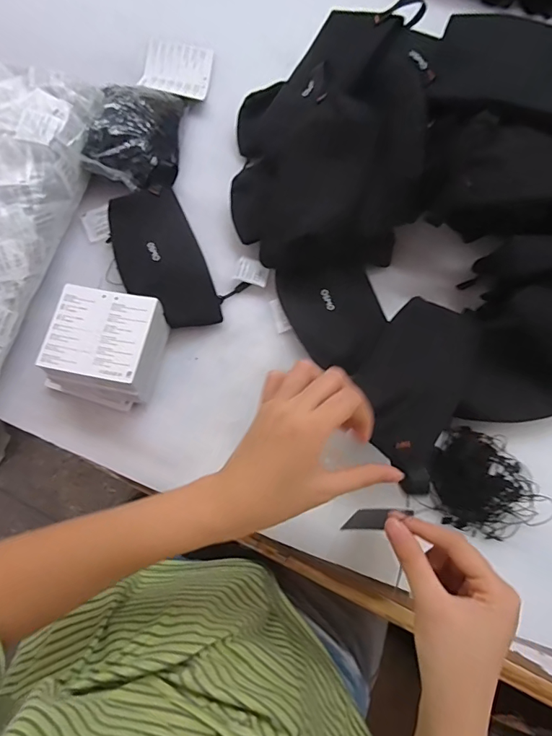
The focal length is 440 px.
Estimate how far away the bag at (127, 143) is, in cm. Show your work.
Edges: (133, 86), (133, 190)
Real size ≈ 13.1 cm
Apparent size = 190 - 86 = 104 px
Depth = focal length * real size / apparent size = 440 * 13.1 / 104 = 55.4 cm
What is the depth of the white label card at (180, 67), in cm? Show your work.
Edges: (145, 59), (211, 76)
Real size ≈ 9.4 cm
Apparent size = sqrt((211 - 145)^2 + (76 - 59)^2) = 68 px
Depth = focal length * real size / apparent size = 440 * 9.4 / 68 = 60.8 cm
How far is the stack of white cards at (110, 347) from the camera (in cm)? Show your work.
Edges: (48, 327), (161, 363)
Real size ≈ 12.4 cm
Apparent size = sqrt((161 - 48)^2 + (363 - 327)^2) = 119 px
Depth = focal length * real size / apparent size = 440 * 12.4 / 119 = 45.8 cm
